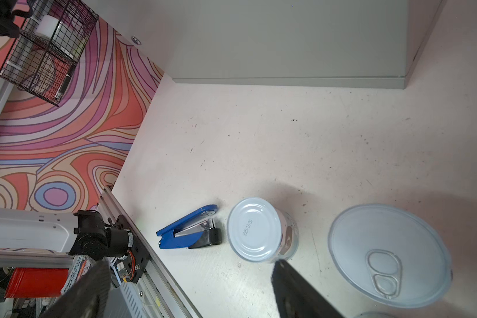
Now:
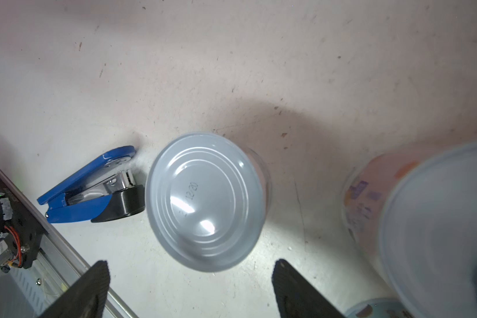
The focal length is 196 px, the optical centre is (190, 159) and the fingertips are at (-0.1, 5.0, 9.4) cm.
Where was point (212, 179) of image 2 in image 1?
[259, 219]
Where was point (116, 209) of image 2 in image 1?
[204, 240]
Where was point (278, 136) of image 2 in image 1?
[301, 206]
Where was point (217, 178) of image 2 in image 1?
[262, 218]
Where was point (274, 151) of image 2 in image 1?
[299, 214]
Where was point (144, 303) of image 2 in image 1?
[213, 314]
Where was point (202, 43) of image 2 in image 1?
[259, 154]
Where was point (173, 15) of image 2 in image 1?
[244, 140]
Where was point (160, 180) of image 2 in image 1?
[233, 219]
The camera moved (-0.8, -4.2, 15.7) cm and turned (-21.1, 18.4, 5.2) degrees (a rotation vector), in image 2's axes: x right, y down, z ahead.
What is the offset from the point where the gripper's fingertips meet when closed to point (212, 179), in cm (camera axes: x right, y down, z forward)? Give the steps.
Match in image 1: (259, 219)
Lens distortion: small, but non-square pixels can throw off triangulation
Depth ≈ 11.0 cm
Right of the camera = (x - centre x) * depth / focal length = (212 - 190) * 11.0 / 196 = 1.2 cm
Down from the camera = (y - centre y) * depth / focal length = (179 - 159) * 11.0 / 196 = 1.1 cm
From the fingertips = (right, down, depth) - fingertips = (1.2, 1.1, 11.0) - (-0.1, 5.0, 9.4) = (1.3, -3.9, 1.6) cm
Would closing now pinch that exact spot? no
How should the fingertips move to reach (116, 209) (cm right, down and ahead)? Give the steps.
Match in image 1: (204, 240)
Lens distortion: small, but non-square pixels can throw off triangulation
Depth ≈ 18.9 cm
Right of the camera ≈ -7.2 cm
Down from the camera ≈ 4.6 cm
From the fingertips = (right, down, depth) - fingertips = (-7.2, 4.6, 18.9) - (-0.1, 5.0, 9.4) = (-7.1, -0.4, 9.5) cm
Would closing now pinch that exact spot? no
